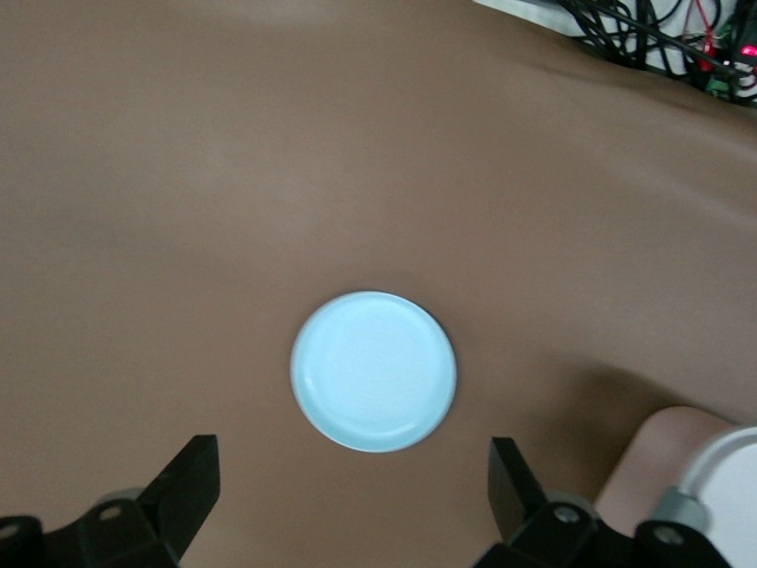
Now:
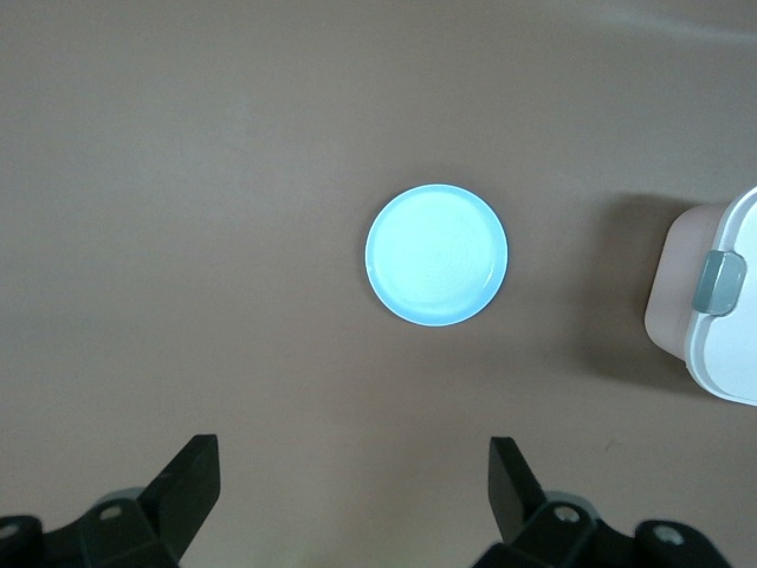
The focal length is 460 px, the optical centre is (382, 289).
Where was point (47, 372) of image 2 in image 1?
out of view
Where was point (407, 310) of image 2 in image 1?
[328, 421]
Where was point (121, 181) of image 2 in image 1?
[69, 195]
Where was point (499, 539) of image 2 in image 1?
on the gripper
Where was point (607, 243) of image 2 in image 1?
[571, 413]
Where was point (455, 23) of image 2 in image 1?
[463, 127]
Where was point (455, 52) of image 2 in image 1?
[455, 158]
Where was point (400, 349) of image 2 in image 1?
[309, 460]
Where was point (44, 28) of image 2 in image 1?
[38, 22]
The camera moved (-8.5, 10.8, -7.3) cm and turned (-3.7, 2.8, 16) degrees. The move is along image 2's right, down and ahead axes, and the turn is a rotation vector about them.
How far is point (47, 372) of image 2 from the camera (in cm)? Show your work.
Match in image 1: out of view, so can't triangulate
Depth ≈ 64.7 cm
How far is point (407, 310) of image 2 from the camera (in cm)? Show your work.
Match in image 1: (328, 421)
Lens distortion: small
Without the rotation = (328, 421) rotated by (3.7, -2.8, -16) degrees = (341, 403)
Parallax in y = 403 − 310 = 93 px
Pixels from centre = 403 − 289 = 114 px
Depth = (focal length × move down − pixels from centre × move ahead) / parallax = (460 × 10.8 − 114 × (-7.3)) / 93 = (4968 − (-832.2)) / 93 = 5800.2 / 93 = 62.4 cm
